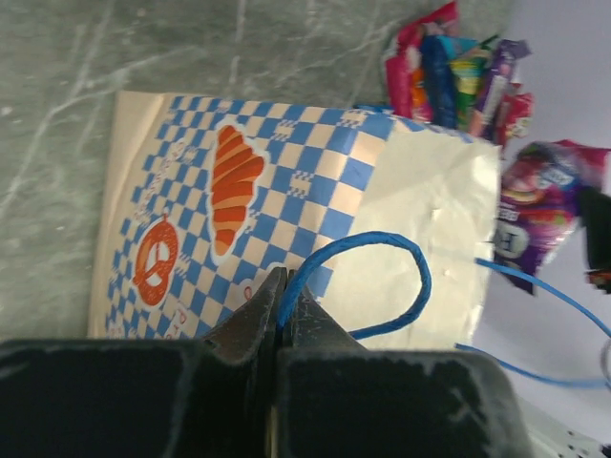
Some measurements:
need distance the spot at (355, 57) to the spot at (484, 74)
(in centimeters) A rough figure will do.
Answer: ~17 centimeters.
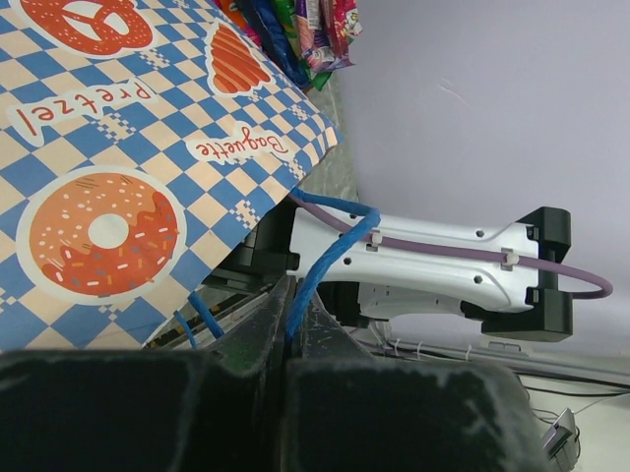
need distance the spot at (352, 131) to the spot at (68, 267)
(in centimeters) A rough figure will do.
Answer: ~77 centimeters.
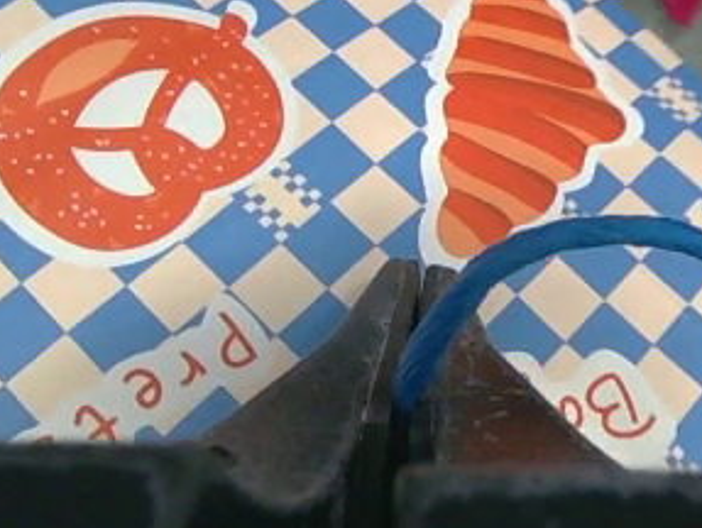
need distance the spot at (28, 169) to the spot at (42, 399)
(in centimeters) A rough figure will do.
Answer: ~4 centimeters.
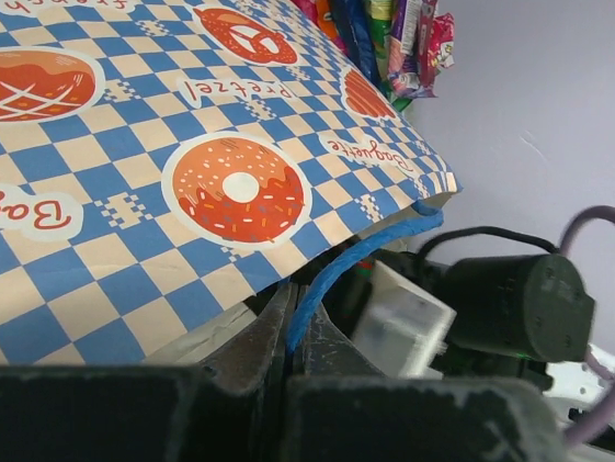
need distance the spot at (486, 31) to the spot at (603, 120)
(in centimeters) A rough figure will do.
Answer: ~26 centimeters.
